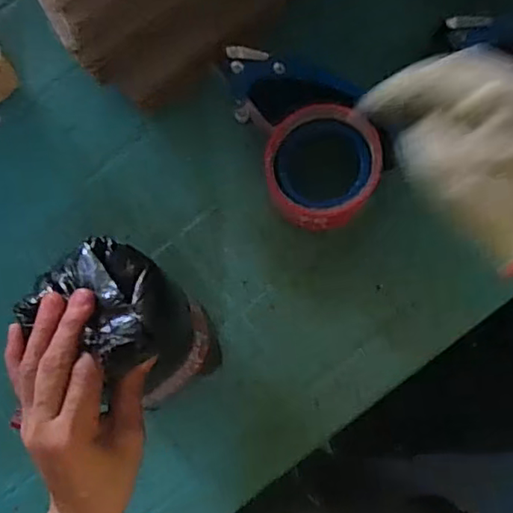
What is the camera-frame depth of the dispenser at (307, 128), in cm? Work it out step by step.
Edge pixels: (248, 46), (329, 231)
Real span across the line of sight ≈ 16.5 cm
Apparent span = sqrt((329 - 248)^2 + (231 - 46)^2) = 202 px
Focal length ≈ 590 px
Depth = focal length * real span / apparent span = 590 * 16.5 / 202 = 48.2 cm
